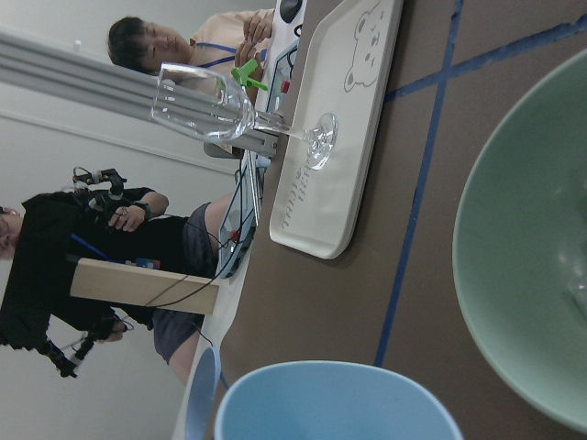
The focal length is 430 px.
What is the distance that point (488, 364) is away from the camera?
0.22 m

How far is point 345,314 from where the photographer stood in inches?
13.75

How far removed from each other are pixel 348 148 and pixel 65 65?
422 millimetres

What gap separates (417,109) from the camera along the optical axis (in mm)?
368

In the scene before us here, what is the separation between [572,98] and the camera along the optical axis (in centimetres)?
19.3

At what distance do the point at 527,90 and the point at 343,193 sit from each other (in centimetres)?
18.9

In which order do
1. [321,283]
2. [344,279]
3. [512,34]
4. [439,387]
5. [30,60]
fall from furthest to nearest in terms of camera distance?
1. [30,60]
2. [321,283]
3. [344,279]
4. [512,34]
5. [439,387]

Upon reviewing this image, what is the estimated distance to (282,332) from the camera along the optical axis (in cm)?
42.9

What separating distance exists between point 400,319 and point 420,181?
0.11 m

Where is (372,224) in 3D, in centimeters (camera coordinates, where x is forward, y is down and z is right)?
(36.4, 0.1, 6.7)

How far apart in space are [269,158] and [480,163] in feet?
1.63

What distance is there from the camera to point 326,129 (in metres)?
0.52

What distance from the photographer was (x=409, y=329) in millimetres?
282

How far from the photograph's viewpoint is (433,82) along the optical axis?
362 millimetres

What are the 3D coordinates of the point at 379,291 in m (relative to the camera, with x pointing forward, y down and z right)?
(0.324, 0.052, 0.065)

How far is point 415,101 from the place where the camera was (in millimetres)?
376

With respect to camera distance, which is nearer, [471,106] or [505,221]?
[505,221]

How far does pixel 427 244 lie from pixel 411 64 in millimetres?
197

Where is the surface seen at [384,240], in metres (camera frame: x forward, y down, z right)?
(0.340, 0.014, 0.072)

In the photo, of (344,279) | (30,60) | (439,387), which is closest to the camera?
(439,387)

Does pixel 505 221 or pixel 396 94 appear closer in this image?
pixel 505 221

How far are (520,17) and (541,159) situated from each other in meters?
0.16
